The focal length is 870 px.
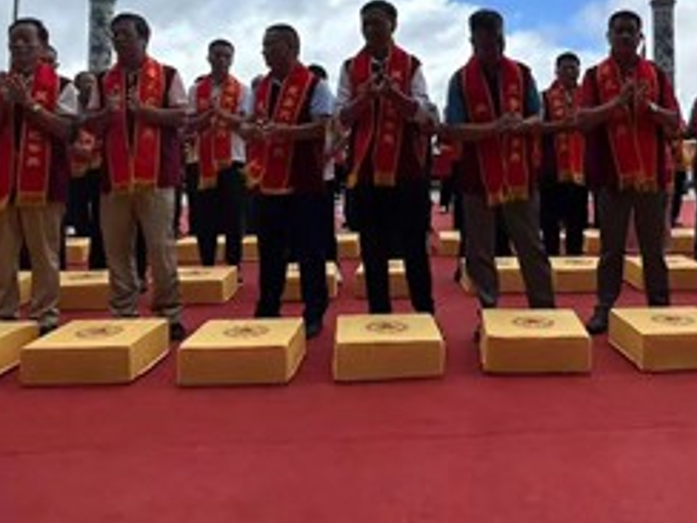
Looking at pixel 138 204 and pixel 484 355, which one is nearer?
pixel 484 355

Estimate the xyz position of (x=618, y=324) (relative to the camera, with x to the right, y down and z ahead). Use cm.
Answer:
(130, 30, 414)

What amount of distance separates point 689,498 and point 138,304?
4.26 meters

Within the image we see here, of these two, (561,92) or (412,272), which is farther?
(561,92)

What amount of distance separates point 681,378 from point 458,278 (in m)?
3.16

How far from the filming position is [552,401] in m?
3.44

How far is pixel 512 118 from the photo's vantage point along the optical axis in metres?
4.58

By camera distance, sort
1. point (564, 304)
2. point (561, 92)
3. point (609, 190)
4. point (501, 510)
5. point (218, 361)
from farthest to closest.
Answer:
1. point (561, 92)
2. point (564, 304)
3. point (609, 190)
4. point (218, 361)
5. point (501, 510)

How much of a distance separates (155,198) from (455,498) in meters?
3.08

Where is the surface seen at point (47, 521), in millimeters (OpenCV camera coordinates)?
(-779, 665, 2575)

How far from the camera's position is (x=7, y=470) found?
302 centimetres

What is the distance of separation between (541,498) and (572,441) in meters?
0.51

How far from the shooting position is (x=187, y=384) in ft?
12.9

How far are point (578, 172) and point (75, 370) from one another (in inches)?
169

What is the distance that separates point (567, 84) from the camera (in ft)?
24.4

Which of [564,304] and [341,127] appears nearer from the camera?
[341,127]

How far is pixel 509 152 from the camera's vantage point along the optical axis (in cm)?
475

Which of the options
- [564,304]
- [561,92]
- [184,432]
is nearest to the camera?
[184,432]

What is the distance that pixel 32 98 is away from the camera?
16.6ft

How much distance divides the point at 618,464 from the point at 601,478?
139mm

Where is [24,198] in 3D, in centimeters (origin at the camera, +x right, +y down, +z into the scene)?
(-180, -38, 516)

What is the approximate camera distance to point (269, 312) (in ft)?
16.9

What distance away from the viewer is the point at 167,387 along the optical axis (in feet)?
13.0
